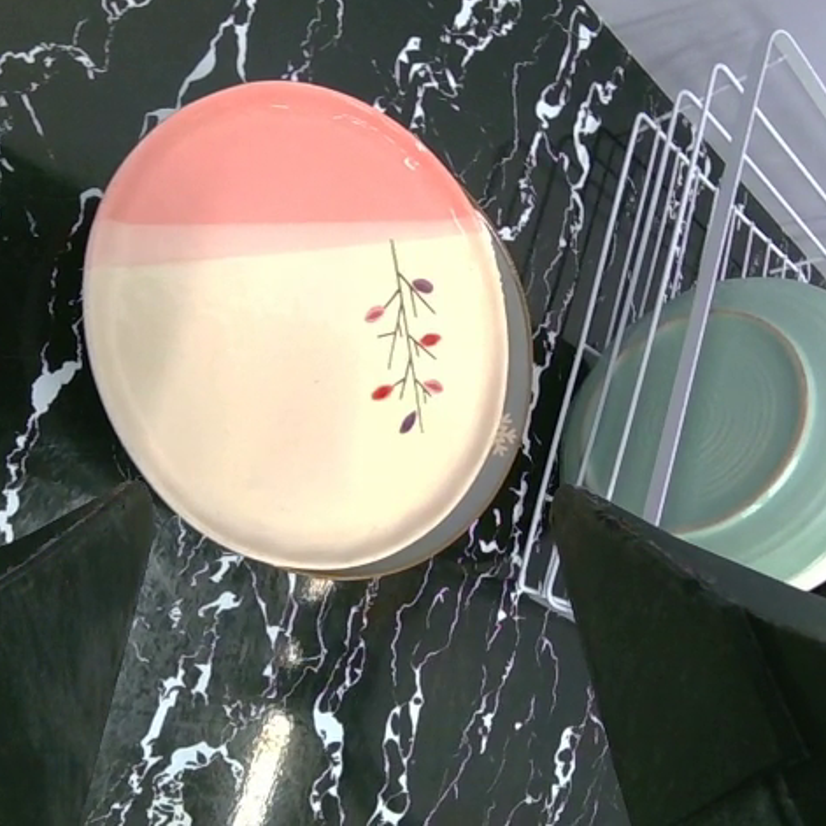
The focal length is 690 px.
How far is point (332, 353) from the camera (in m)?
0.302
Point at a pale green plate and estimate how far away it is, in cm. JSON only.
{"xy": [797, 448], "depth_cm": 33.0}
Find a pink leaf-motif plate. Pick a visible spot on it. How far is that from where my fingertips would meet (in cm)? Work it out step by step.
Where the fingertips would meet: pixel (356, 500), depth ≈ 14.9 cm
Pink leaf-motif plate: pixel (295, 304), depth ≈ 29.2 cm
Ahead = object depth - fingertip depth = 29.2 - 14.9 = 14.3 cm
Right of the fingertips ≈ -2.8 cm
Down from the fingertips ≈ -6.5 cm
Straight-line distance = √(ahead² + right² + down²) = √(14.3² + (-2.8)² + (-6.5)²) = 16.0 cm
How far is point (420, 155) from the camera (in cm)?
32.7
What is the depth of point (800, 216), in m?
0.619
